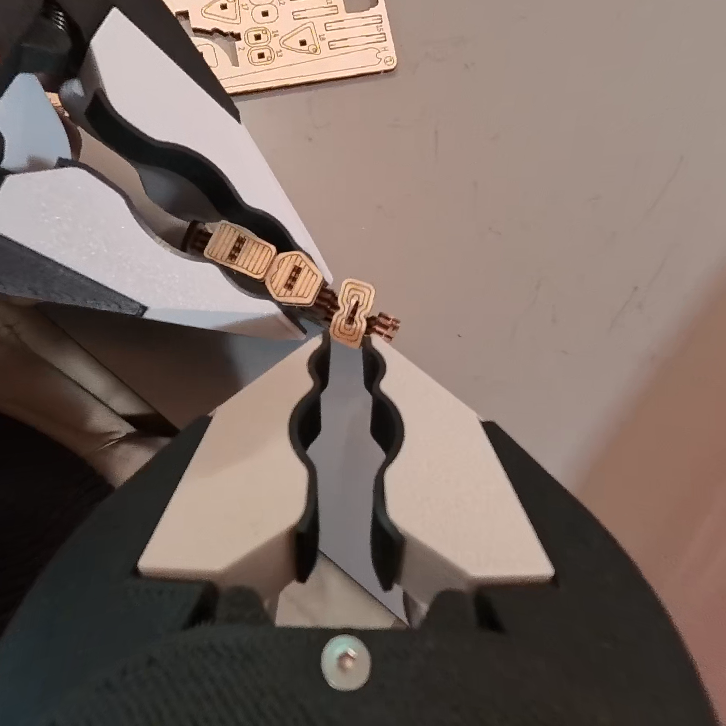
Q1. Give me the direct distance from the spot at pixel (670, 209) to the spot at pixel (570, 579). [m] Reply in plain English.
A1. Straight-line distance, the spot at pixel (670, 209) to the spot at pixel (570, 579): 0.213 metres.

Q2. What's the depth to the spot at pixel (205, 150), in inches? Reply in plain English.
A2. Seen from the camera, the spot at pixel (205, 150) lies at a depth of 5.0 inches.

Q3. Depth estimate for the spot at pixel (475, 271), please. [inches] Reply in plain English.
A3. From the viewpoint of this photo, the spot at pixel (475, 271) is 7.8 inches away.

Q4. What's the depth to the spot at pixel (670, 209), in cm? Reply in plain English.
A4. From the viewpoint of this photo, the spot at pixel (670, 209) is 20.7 centimetres away.

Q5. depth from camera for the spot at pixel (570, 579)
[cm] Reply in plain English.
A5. The spot at pixel (570, 579) is at a depth of 6.3 centimetres.

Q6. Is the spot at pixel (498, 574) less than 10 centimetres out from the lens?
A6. yes

